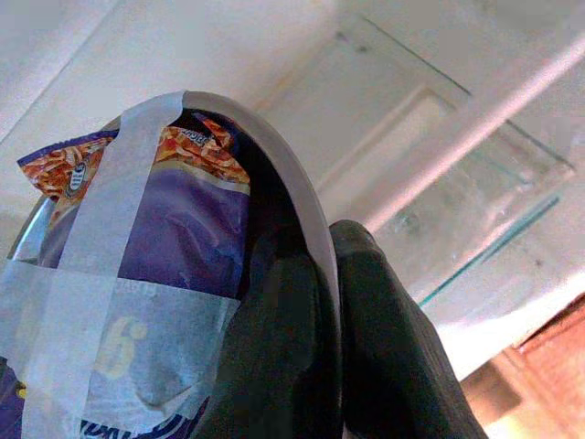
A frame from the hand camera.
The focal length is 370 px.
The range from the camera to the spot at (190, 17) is 0.27 metres.
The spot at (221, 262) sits 0.10 metres from the camera.
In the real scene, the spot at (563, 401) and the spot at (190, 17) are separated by 0.56 metres, point to point.
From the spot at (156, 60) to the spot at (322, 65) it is 0.16 metres.
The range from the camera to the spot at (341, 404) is 0.07 metres.
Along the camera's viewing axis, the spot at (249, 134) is 0.10 metres out.
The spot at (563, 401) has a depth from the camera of 0.43 metres.
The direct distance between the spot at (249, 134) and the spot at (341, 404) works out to 0.07 metres.
